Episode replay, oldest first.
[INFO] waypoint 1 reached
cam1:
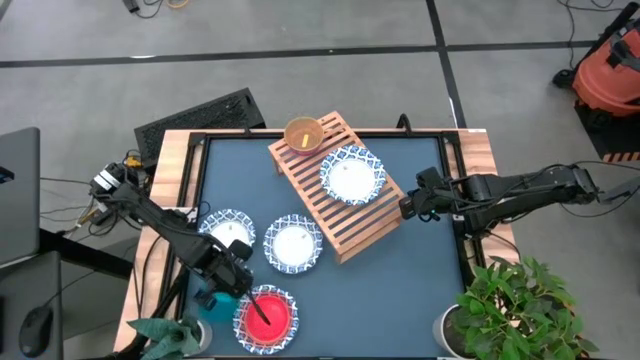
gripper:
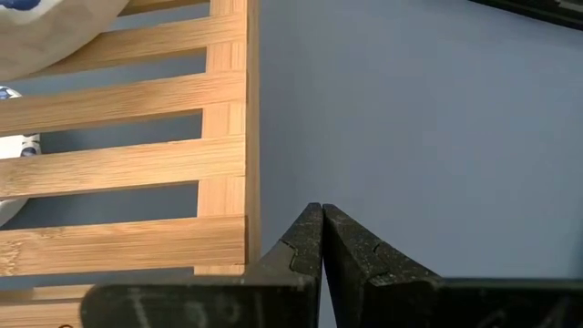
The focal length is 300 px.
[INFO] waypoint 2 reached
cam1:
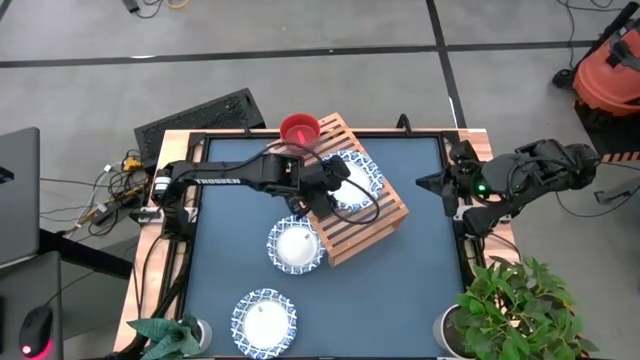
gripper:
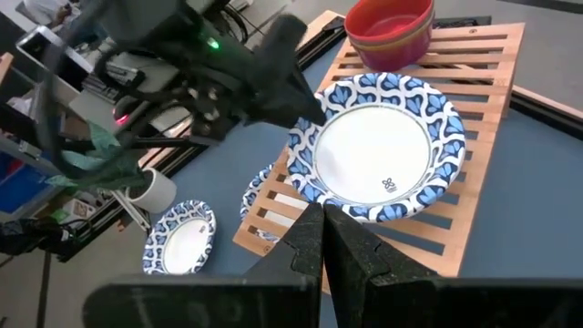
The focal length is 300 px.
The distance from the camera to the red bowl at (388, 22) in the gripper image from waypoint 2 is 45.2 cm.
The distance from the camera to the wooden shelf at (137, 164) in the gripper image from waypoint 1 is 11.1 cm.
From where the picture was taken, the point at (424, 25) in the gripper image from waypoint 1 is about 31.0 cm away.
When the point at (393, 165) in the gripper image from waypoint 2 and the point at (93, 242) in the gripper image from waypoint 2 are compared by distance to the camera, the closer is the point at (393, 165) in the gripper image from waypoint 2.
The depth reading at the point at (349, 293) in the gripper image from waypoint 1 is 6.9 cm.
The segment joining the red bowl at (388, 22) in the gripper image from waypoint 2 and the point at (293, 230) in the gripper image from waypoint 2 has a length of 46.5 cm.
